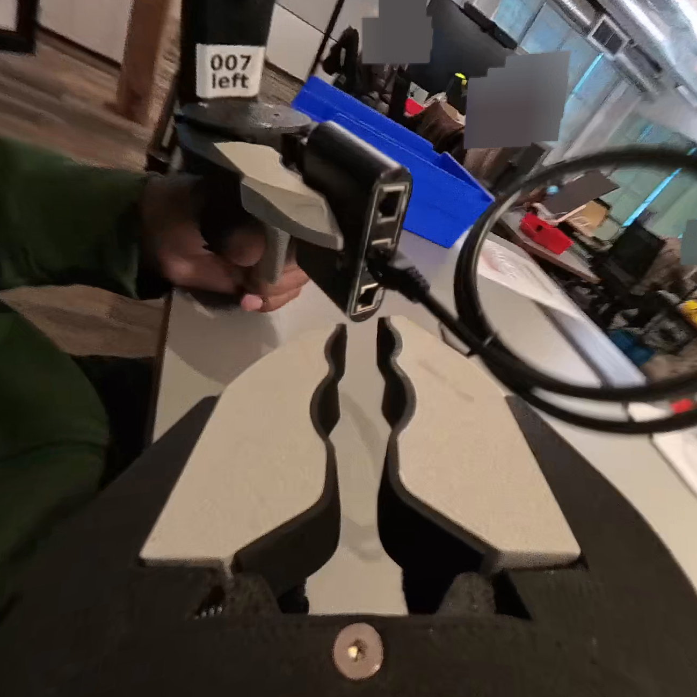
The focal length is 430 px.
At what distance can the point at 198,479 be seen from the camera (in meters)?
0.077

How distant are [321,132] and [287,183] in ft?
0.085

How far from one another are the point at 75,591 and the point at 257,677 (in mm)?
31

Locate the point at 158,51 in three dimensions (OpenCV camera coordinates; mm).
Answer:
(-1055, -1668, 2498)

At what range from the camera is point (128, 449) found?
0.339m

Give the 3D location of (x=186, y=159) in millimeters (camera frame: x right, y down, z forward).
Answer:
(-80, -94, 219)

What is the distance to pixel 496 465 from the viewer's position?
0.077 m

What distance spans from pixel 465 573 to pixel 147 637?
4.3 centimetres

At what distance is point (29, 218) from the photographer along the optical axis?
284 millimetres

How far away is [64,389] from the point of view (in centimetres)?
29.3

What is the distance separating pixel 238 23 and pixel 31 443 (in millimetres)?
263

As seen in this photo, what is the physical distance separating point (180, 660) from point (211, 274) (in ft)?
0.878

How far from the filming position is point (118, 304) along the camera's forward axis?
1.479 m

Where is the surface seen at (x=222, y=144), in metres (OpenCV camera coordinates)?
(-0.063, -0.103, 0.222)

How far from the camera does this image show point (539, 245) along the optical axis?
2.546 m

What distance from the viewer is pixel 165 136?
0.534 metres

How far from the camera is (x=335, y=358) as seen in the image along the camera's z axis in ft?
0.382
